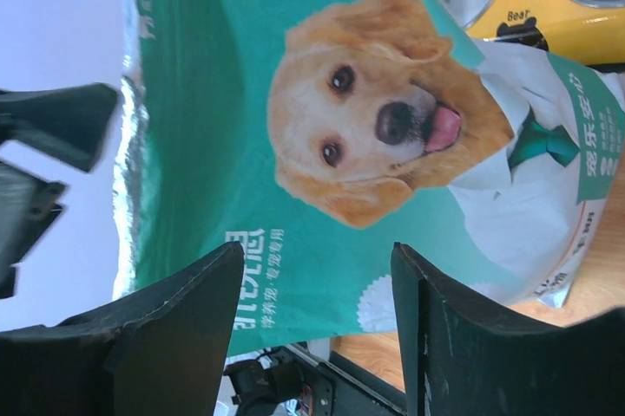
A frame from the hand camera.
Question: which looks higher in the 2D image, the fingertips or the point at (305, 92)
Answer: the point at (305, 92)

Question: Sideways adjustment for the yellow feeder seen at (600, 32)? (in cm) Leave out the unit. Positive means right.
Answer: +22.4

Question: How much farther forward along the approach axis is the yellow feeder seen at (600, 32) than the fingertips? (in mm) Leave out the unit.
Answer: 216

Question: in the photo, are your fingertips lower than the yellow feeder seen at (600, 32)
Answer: yes

